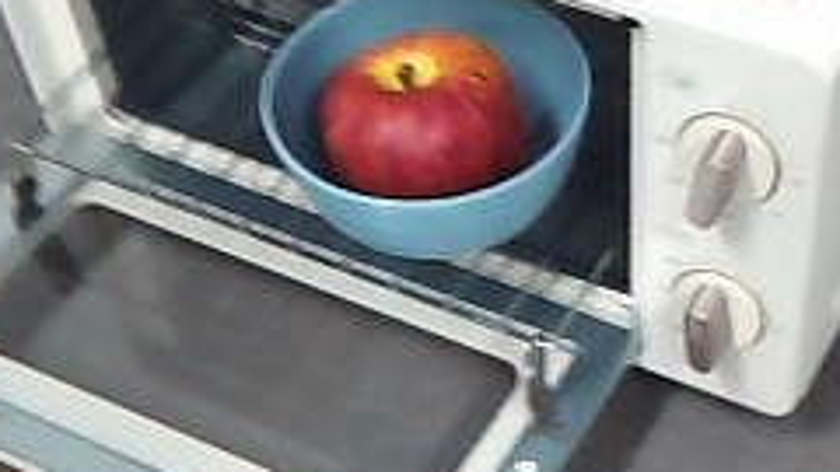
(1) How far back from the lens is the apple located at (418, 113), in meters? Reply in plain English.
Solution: The distance from the camera to the apple located at (418, 113) is 0.551 m.
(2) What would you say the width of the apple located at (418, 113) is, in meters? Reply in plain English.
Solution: A grasp on the apple located at (418, 113) requires a jaw opening of about 0.070 m.
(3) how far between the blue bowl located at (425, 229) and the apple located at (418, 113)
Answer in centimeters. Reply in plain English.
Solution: A string stretched from the blue bowl located at (425, 229) to the apple located at (418, 113) would measure 4.2 cm.
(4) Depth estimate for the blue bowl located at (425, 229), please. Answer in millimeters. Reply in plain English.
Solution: The distance from the camera to the blue bowl located at (425, 229) is 567 mm.
